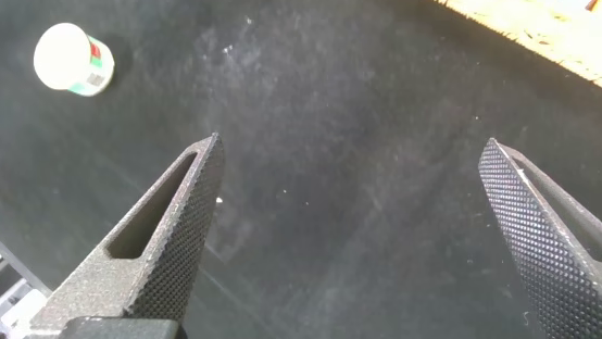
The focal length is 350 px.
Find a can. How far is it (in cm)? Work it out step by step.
Location: (73, 58)
Endpoints: (55, 89), (90, 36)
Apparent size = sqrt((90 - 55)^2 + (89 - 36)^2) = 64 px
Actual size ≈ 6.4 cm
Depth = focal length * actual size / apparent size = 350 * 6.4 / 64 = 35.0 cm
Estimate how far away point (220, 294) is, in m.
0.337
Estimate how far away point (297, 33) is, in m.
0.346
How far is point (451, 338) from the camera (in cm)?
29.1
